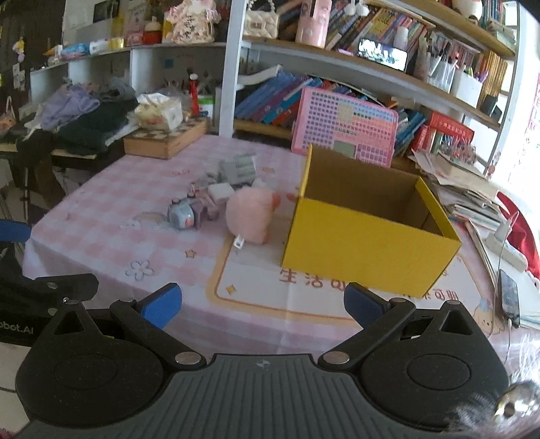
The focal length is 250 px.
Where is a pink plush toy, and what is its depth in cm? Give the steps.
Location: (250, 209)
Opposite edges: (242, 237), (258, 187)
Apparent size = √((258 - 242)² + (237 - 187)²) = 52 px
Real size ≈ 7.6 cm
Distance from the camera = focal length · real size / apparent size = 250 · 7.6 / 52 = 36.5 cm
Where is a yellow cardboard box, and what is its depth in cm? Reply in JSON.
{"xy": [368, 224], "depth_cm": 28.5}
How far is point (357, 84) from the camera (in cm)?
78.6
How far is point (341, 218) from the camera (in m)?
0.290
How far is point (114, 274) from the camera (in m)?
0.302
